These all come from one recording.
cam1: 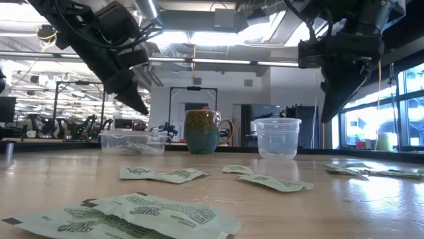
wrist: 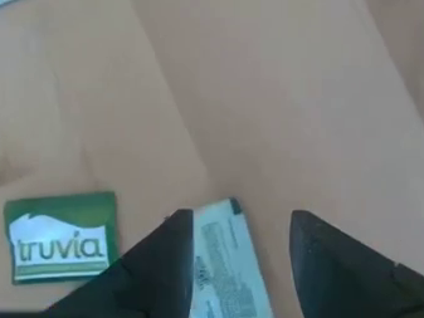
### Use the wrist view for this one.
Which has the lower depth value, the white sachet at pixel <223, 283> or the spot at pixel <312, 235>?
the spot at pixel <312, 235>

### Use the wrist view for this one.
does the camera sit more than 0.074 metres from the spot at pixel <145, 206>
yes

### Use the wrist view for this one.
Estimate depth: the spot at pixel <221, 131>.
0.18 metres

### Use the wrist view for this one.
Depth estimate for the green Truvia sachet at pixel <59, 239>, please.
0.18 metres

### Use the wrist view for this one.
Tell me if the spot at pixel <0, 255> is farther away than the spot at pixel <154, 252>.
yes

